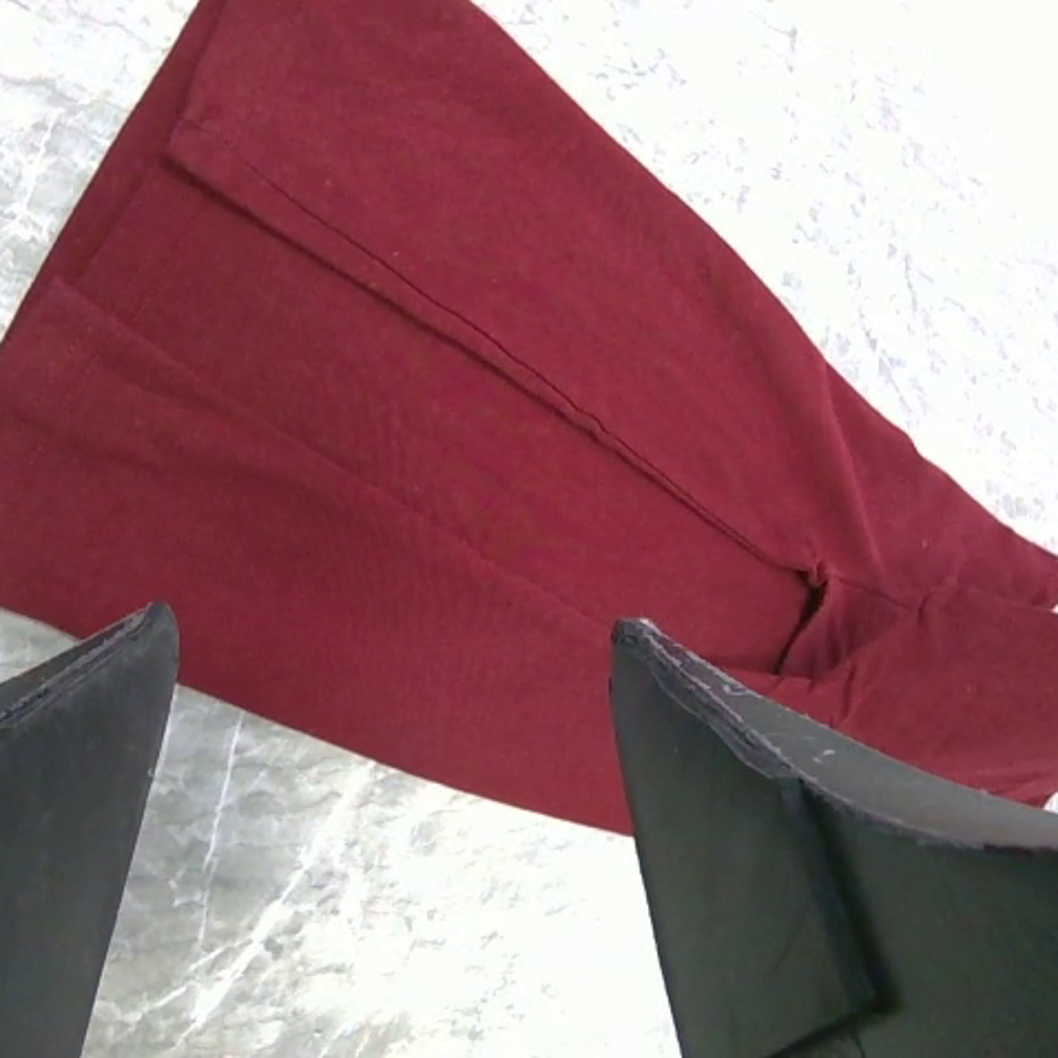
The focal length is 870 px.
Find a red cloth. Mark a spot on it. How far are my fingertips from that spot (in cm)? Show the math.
Where the fingertips would meet: at (389, 635), depth ~ 14.9 cm
Red cloth: at (375, 372), depth ~ 30.3 cm
Forward = object depth - fingertip depth = 30.3 - 14.9 = 15.4 cm
Right of the fingertips ~ -1.1 cm
Down from the fingertips ~ -7.3 cm
Straight-line distance = sqrt(forward**2 + right**2 + down**2) = sqrt(15.4**2 + (-1.1)**2 + (-7.3)**2) = 17.1 cm
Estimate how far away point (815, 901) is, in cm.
7.1
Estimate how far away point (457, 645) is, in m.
0.324
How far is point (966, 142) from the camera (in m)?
0.526
